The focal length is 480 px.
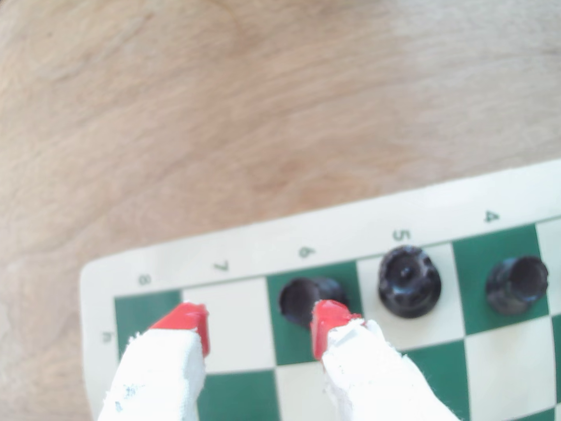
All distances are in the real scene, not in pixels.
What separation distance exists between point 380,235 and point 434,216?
23mm

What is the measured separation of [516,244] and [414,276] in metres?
0.068

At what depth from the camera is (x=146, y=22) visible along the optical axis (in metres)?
0.252

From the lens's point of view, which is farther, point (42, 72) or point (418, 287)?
point (42, 72)

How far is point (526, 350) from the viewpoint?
15.6 cm

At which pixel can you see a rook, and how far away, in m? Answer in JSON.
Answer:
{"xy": [409, 280], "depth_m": 0.129}

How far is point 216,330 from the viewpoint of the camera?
19.5 cm

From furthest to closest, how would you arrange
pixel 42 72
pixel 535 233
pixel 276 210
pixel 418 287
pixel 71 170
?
pixel 42 72
pixel 71 170
pixel 276 210
pixel 535 233
pixel 418 287

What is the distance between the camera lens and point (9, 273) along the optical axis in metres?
0.239

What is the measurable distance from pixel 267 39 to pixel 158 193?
0.092 m

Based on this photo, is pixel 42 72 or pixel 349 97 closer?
pixel 349 97

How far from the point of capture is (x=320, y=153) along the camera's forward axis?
0.201 metres

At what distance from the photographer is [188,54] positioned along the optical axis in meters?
0.235

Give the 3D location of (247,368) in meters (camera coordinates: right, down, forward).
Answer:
(-0.013, 0.064, 0.187)

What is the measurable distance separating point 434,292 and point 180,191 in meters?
0.120

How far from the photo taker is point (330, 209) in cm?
19.4

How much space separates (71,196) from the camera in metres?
0.236

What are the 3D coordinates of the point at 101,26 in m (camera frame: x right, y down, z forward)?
(-0.113, -0.118, 0.265)
